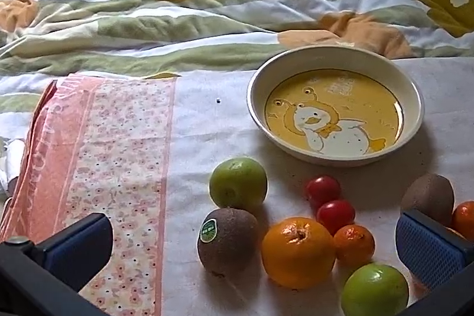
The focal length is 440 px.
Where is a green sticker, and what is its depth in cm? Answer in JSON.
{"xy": [209, 229], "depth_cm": 36.3}
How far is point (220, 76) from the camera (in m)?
0.586
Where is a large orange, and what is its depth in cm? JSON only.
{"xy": [298, 254], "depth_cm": 33.3}
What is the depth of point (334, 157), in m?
0.418
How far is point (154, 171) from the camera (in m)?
0.462
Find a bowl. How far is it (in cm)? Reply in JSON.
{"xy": [288, 64], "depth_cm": 55.4}
